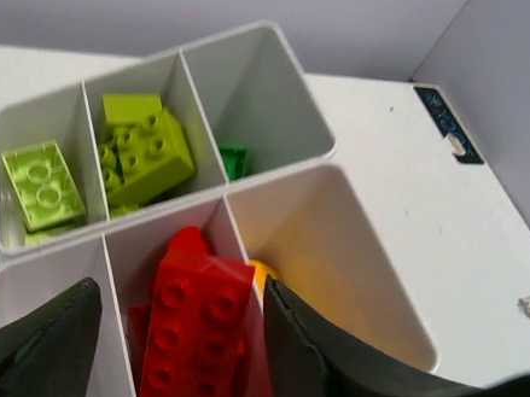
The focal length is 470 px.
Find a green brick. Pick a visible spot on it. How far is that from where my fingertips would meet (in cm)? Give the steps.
Where the fingertips would meet: at (180, 290), depth ≈ 14.9 cm
Green brick: at (48, 197), depth ≈ 26.7 cm
Ahead = object depth - fingertip depth = 26.7 - 14.9 = 11.8 cm
Right of the fingertips ≈ -8.0 cm
Down from the fingertips ≈ -3.9 cm
Total distance = √(ahead² + right² + down²) = √(11.8² + (-8.0)² + (-3.9)²) = 14.8 cm
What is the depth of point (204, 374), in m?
0.162
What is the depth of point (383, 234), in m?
0.376
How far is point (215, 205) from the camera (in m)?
0.207
